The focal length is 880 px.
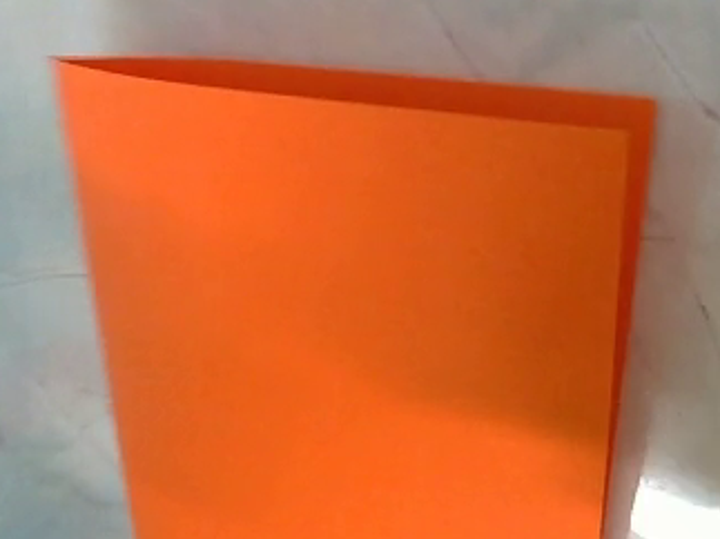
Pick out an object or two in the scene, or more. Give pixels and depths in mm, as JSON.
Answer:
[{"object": "doubled rectangle", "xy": [360, 377], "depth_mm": 127}]

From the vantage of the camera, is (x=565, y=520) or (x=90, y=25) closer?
(x=565, y=520)

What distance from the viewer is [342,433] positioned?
0.433ft

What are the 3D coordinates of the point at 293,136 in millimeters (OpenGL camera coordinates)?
(-9, 18, -121)

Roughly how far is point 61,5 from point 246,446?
0.08m

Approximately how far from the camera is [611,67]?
0.323 feet

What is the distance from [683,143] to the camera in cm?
9.6

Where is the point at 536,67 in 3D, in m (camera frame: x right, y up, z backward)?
(0.021, 0.023, -0.104)

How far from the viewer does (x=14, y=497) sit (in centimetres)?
21.6

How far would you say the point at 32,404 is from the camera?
198 millimetres

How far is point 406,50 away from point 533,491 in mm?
60

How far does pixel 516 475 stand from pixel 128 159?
0.08 metres

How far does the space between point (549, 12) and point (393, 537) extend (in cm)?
7.9

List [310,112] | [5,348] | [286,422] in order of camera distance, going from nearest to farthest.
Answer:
1. [310,112]
2. [286,422]
3. [5,348]

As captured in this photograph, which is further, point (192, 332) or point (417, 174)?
point (192, 332)

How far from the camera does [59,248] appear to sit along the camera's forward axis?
0.573ft

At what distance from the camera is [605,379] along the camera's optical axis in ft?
0.35

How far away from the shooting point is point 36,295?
0.605ft
